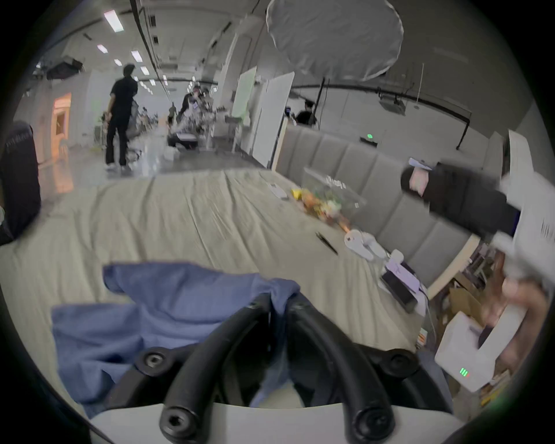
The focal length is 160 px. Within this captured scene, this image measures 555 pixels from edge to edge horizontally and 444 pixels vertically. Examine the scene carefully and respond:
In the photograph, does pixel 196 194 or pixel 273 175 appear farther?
pixel 273 175

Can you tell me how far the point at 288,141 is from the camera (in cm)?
95.1

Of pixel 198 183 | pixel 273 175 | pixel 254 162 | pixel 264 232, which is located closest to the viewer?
pixel 264 232

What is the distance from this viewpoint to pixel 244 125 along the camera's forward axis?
3.191 metres

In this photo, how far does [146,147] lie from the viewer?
289.7cm

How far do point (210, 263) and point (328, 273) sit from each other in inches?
11.92

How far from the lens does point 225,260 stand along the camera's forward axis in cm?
37.3

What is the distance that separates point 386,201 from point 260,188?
1.852 feet

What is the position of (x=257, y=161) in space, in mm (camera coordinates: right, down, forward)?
(-420, -1258, 3236)

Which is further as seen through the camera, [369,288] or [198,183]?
[198,183]

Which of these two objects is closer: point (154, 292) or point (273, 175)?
point (154, 292)

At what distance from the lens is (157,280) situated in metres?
0.261

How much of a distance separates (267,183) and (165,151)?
8.875ft

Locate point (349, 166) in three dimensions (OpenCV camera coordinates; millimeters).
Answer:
(318, -251, 659)

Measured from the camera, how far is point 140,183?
0.567 meters

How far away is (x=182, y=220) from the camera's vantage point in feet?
1.466

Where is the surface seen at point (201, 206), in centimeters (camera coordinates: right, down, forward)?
(-27.0, -5.8, 53.8)

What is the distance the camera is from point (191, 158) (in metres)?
2.640

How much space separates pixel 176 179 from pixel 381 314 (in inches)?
36.92

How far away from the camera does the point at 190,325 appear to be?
210mm

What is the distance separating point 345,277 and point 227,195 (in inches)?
20.72

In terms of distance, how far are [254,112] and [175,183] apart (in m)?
3.311

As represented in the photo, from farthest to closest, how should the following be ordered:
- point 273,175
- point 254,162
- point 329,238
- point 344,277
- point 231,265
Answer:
point 254,162, point 273,175, point 329,238, point 344,277, point 231,265
